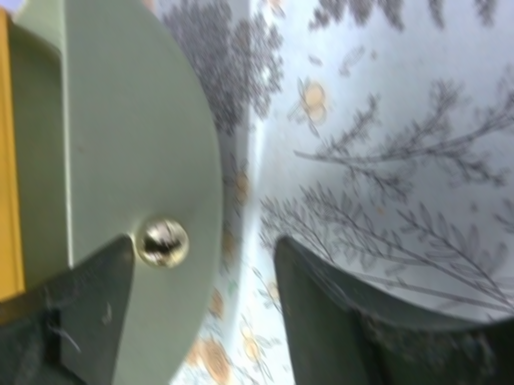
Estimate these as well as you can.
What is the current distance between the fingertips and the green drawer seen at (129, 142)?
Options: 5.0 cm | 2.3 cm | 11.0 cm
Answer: 5.0 cm
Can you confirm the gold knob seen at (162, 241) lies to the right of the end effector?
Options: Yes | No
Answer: No
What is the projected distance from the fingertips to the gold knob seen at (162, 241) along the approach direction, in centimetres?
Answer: 0.6 cm.
